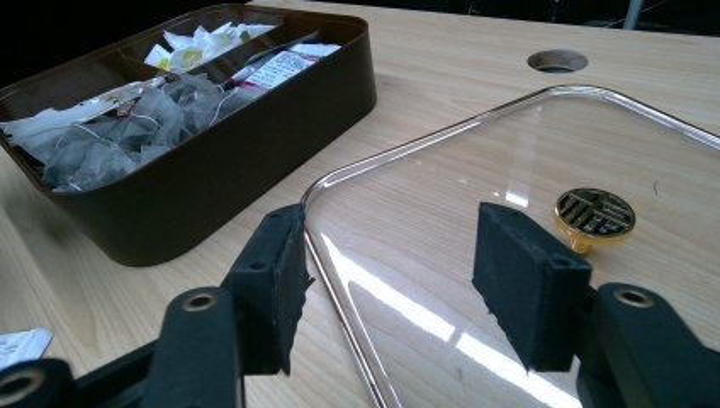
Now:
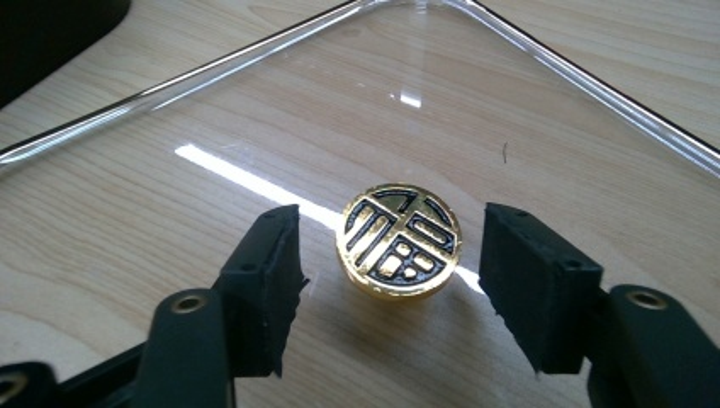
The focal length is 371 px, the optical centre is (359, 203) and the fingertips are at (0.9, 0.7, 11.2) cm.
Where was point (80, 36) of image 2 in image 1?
[355, 116]
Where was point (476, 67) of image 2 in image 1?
[628, 137]
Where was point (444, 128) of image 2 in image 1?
[604, 172]
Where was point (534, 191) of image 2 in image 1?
[681, 211]
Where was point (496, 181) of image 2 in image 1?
[649, 204]
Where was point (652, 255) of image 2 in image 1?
out of view
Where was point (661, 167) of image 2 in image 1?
out of view
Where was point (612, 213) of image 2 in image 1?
out of view
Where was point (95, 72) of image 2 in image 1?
[364, 135]
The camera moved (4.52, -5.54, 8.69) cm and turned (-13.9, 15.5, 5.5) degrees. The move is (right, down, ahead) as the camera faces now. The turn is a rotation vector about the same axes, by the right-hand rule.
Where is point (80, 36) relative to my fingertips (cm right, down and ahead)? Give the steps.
Match in image 1: (355, 116)
Lens distortion: small
Corrected for the turn = (355, 116) rotated by (13.9, -15.5, -5.5) degrees = (231, 12)
Disparity in x = 231 - 80 = 151 px
Pixels from centre = 231 - 359 = -128 px
Depth = (focal length * move right - pixels from centre * move ahead) / disparity = (371 * 4.52 - (-128) * 8.69) / 151 = (1676.92 - (-1112.32)) / 151 = 2789.24 / 151 = 18.5 cm
Right of the camera ~ -14.1 cm
Down from the camera ~ -8.4 cm
Offset = (right, down, depth) - fingertips = (-14.1, -8.4, 18.5) - (0.9, 0.7, 11.2) = (-15.0, -9.1, 7.3) cm
Between the fingers? no
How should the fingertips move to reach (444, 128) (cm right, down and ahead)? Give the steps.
Match in image 1: (604, 172)
Lens distortion: small
Corrected for the turn = (604, 172) rotated by (13.9, -15.5, -5.5) degrees = (480, 70)
Disparity in y = 70 - 128 = -58 px
Pixels from centre = 70 - 203 = -133 px
Depth = (focal length * move down - pixels from centre * move ahead) / disparity = (371 * (-5.54) - (-133) * 8.69) / (-58) = (-2055.34 - (-1155.77)) / (-58) = -899.57 / (-58) = 15.5 cm
Right of the camera = (x - centre x) * depth / focal length = (444 - 359) * 15.5 / 371 = 3.6 cm
Down from the camera = (y - centre y) * depth / focal length = (128 - 203) * 15.5 / 371 = -3.1 cm
Offset = (right, down, depth) - fingertips = (3.6, -3.1, 15.5) - (0.9, 0.7, 11.2) = (2.7, -3.8, 4.3) cm
Between the fingers? no
